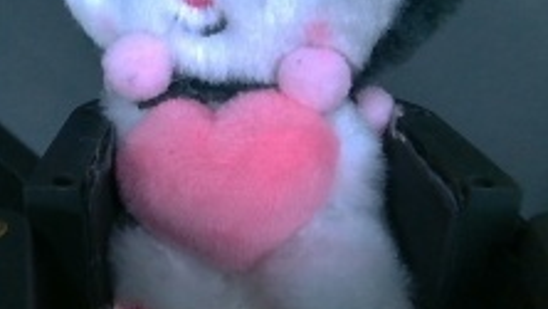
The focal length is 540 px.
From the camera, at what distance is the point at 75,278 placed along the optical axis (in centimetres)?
7.2

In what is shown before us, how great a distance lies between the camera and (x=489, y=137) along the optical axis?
6.18 inches

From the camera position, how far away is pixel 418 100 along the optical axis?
154 millimetres

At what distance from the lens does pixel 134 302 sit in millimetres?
78

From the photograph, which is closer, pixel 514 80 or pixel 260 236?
pixel 260 236

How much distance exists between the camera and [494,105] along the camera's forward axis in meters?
0.156

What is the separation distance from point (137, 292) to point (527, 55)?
5.01 inches

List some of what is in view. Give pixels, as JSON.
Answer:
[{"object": "plush toy", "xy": [238, 45]}]

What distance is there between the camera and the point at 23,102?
0.143 m

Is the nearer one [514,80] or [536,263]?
[536,263]

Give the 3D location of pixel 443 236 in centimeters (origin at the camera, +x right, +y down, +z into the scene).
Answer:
(2.3, 1.1, 7.8)

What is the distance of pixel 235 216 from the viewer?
0.074 meters

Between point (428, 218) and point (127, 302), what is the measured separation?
0.046m

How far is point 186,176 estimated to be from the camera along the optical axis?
0.074 meters

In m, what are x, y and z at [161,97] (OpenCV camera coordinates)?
(-0.017, -0.009, 0.079)
